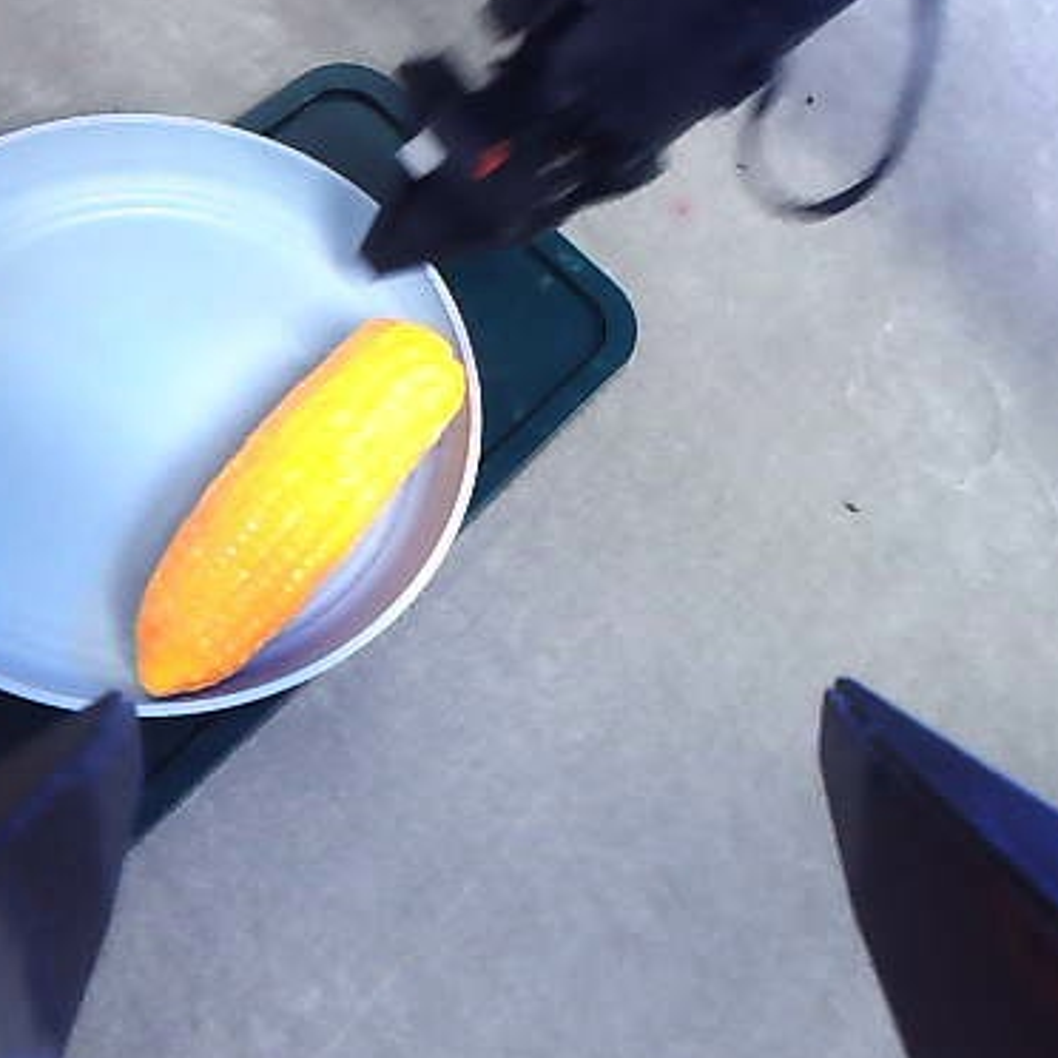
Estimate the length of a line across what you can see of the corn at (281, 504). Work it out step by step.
Real span ~ 4.6 cm
Edge pixels: (229, 461), (345, 556)
Span in pixels = sqrt((345 - 229)**2 + (556 - 461)**2) = 150 px
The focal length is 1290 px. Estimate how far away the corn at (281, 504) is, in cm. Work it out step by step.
Distance from the camera = focal length * real span / span in pixels = 1290 * 4.6 / 150 = 39.6 cm
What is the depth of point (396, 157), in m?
0.493
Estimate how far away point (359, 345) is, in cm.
41.3
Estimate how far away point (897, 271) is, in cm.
52.9
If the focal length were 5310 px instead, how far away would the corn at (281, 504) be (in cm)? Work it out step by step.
Distance from the camera = focal length * real span / span in pixels = 5310 * 4.6 / 150 = 162.8 cm
